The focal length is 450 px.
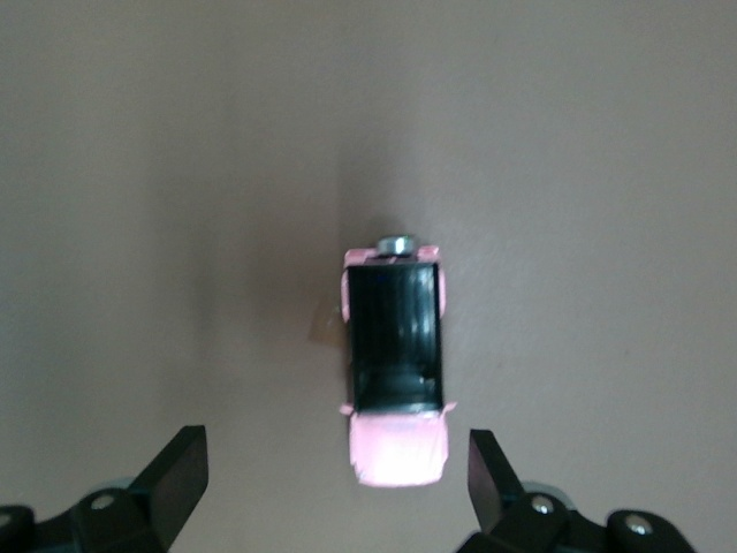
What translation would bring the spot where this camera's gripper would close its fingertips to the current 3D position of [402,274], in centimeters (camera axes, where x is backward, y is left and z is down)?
(-4.7, -2.5, -6.1)

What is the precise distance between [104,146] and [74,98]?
0.031 metres

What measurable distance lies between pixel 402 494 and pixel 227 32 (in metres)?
0.280

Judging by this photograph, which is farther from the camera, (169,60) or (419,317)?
(169,60)

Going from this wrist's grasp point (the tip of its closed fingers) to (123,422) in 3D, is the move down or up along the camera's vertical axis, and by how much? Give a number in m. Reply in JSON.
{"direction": "down", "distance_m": 0.025}

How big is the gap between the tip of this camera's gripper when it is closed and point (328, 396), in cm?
9.3

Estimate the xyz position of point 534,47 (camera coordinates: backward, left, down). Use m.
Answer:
(-0.242, -0.090, -0.126)

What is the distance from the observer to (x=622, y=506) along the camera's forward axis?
0.256m

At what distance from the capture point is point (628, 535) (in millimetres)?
93

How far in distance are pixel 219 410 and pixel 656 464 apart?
0.835 ft

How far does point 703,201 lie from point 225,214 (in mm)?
267

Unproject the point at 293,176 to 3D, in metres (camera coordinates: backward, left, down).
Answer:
(-0.248, 0.044, -0.057)

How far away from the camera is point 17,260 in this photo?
254 mm

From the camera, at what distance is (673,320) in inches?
9.82

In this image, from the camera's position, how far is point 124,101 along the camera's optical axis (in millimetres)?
248

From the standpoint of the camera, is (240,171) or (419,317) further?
(240,171)

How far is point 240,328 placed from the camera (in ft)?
0.834

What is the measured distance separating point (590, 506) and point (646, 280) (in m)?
0.134

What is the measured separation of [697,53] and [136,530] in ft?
1.060

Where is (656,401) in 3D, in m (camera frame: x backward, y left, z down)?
(-0.252, -0.163, 0.070)

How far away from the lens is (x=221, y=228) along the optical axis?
0.251 m

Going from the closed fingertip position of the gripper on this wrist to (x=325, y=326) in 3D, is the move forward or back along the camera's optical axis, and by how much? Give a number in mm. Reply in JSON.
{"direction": "forward", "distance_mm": 89}

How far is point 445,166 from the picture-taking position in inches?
9.70

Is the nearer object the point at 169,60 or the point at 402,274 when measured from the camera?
the point at 402,274

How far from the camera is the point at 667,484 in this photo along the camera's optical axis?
0.255 meters
